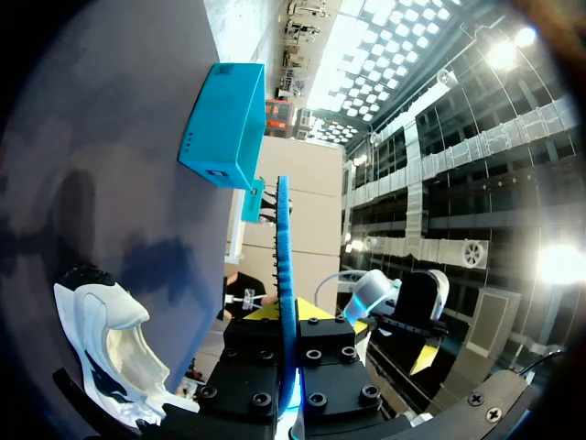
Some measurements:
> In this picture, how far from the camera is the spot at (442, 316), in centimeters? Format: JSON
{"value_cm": 322.5}
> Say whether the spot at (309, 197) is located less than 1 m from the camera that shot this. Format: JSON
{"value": false}
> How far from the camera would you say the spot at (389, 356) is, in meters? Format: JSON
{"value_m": 4.316}
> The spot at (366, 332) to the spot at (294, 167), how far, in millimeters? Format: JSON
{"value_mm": 2525}
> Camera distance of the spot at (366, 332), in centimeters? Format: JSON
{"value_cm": 22.8}
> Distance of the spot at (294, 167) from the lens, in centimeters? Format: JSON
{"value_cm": 257.1}
